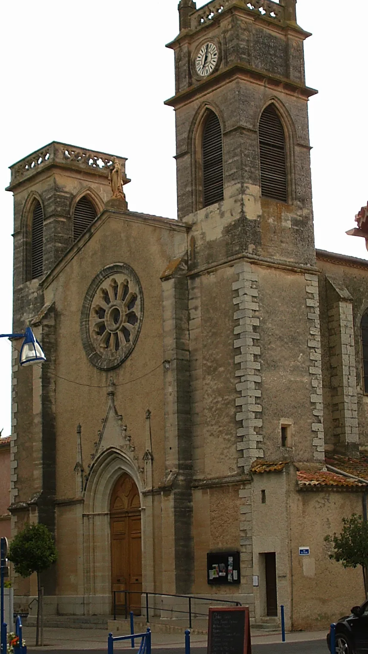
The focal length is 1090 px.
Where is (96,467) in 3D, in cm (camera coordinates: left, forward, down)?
(275, 3438, 442)

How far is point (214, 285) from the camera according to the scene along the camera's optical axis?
3085cm

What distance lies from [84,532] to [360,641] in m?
18.3

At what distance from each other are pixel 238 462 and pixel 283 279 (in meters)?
5.49

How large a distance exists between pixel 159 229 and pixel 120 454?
6.95 meters

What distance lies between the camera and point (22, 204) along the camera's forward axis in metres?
42.0

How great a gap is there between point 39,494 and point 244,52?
51.3 ft

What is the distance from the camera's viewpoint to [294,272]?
31.5 metres

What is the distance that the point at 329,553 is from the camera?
28.0 meters

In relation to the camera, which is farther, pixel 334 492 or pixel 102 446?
pixel 102 446

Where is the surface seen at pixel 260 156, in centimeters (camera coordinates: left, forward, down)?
(-224, 3193, -500)

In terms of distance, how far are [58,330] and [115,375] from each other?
4.32m

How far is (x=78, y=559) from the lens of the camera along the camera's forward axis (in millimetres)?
34940

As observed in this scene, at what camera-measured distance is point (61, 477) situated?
36.3 metres

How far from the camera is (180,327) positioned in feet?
103

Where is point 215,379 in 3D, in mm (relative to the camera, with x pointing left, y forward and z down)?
(-886, 30326, 1449)

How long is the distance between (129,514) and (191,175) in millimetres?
10561

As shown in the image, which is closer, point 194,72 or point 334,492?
point 334,492

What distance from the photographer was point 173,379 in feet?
102

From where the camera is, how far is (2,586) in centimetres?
2048
